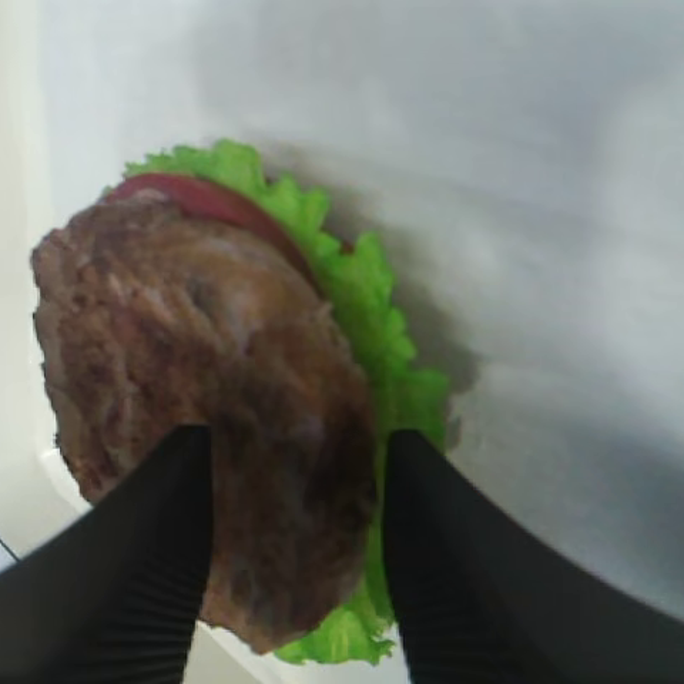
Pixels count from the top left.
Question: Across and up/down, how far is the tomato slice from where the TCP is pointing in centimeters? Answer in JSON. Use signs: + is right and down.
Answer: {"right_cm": -1.9, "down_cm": -4.2}

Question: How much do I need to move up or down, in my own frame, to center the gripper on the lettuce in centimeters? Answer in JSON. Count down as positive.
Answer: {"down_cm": -2.9}

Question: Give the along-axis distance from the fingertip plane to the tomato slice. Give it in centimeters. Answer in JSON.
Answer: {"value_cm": 2.5}

